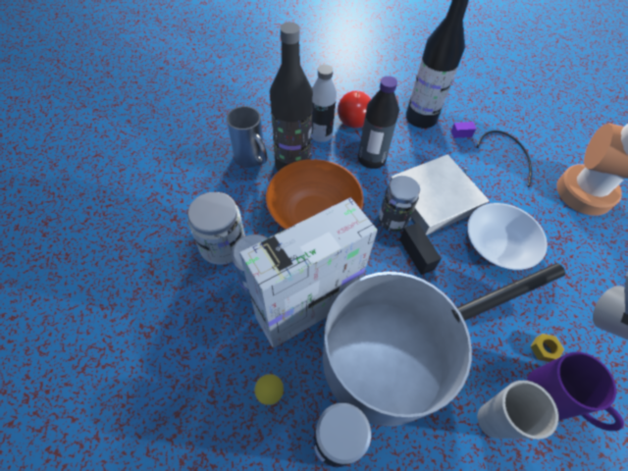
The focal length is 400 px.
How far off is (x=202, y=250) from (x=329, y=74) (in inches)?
15.95

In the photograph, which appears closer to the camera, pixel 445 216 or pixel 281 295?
pixel 281 295

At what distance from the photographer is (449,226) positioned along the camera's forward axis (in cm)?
78.9

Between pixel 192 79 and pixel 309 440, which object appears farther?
pixel 192 79

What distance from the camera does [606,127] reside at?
0.729 metres

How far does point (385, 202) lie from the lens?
727 millimetres

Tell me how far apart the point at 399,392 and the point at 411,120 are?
60.0 centimetres

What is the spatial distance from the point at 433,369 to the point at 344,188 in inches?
14.43

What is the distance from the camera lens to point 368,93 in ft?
3.243

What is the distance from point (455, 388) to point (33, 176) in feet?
2.870

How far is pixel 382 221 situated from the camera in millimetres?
766

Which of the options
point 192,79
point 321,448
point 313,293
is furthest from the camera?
point 192,79

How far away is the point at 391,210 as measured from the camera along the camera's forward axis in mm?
722

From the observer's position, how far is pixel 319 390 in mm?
620

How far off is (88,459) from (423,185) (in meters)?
0.713

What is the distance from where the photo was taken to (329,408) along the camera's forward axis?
1.625 ft

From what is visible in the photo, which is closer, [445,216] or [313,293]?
[313,293]

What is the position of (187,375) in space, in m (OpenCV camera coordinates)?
(-0.196, 0.217, 0.626)

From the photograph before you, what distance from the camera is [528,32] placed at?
1149 mm

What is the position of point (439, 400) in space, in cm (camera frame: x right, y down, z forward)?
(17.7, 23.4, 57.0)

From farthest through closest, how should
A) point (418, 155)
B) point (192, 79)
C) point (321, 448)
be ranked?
point (192, 79), point (418, 155), point (321, 448)

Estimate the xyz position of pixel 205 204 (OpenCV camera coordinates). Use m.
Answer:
(-0.178, -0.051, 0.660)

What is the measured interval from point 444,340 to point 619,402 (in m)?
0.287
